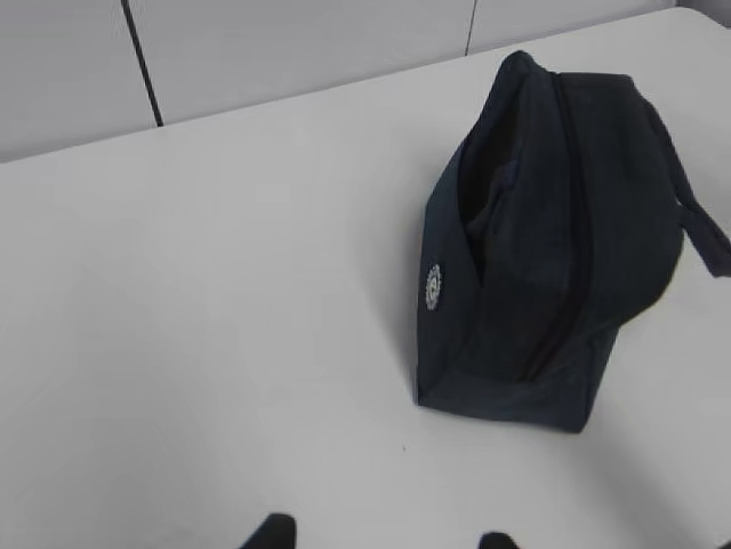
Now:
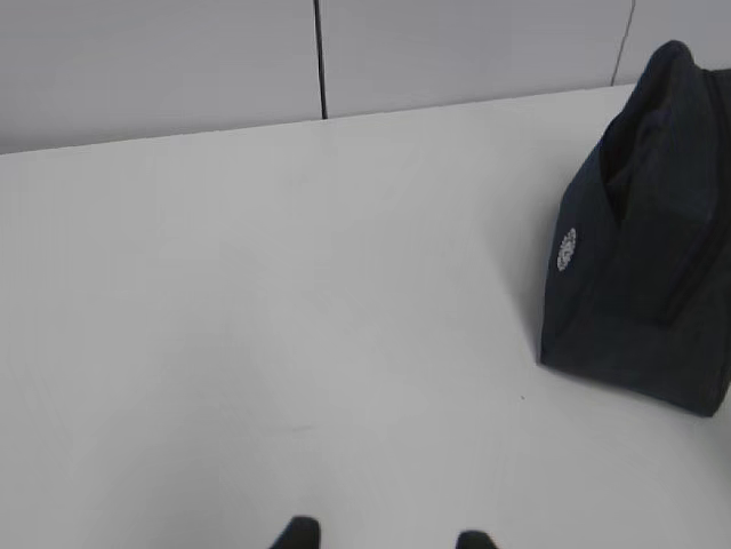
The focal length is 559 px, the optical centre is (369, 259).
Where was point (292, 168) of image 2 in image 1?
[128, 210]
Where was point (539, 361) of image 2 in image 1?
[417, 402]
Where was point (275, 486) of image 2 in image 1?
out of view
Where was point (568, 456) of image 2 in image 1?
[452, 503]
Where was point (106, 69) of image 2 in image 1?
out of view
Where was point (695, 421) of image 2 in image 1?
[567, 439]
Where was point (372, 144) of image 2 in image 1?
[217, 163]
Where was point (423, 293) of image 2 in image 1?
[293, 344]
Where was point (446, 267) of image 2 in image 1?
[314, 306]
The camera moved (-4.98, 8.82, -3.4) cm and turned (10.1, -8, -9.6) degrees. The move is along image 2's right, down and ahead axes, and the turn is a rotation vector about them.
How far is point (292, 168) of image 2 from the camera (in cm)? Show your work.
Same point in image 1: (128, 210)
Lens distortion: small
Without the rotation = (128, 210) rotated by (-10.1, 8, 9.6) degrees = (219, 277)
Parallax in y = 277 - 168 = 109 px
Pixels from centre = 277 - 259 = 18 px
Depth = (focal length * move down - pixels from centre * move ahead) / parallax = (559 * 8.82 - 18 * (-3.4)) / 109 = (4930.38 - (-61.2)) / 109 = 4991.58 / 109 = 45.8 cm
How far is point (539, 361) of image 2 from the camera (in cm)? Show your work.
Same point in image 1: (417, 402)
Lens distortion: small
Without the rotation = (417, 402) rotated by (-10.1, 8, 9.6) degrees = (467, 531)
Parallax in y = 531 - 361 = 170 px
Pixels from centre = 531 - 259 = 272 px
Depth = (focal length * move down - pixels from centre * move ahead) / parallax = (559 * 8.82 - 272 * (-3.4)) / 170 = (4930.38 - (-924.8)) / 170 = 5855.18 / 170 = 34.4 cm
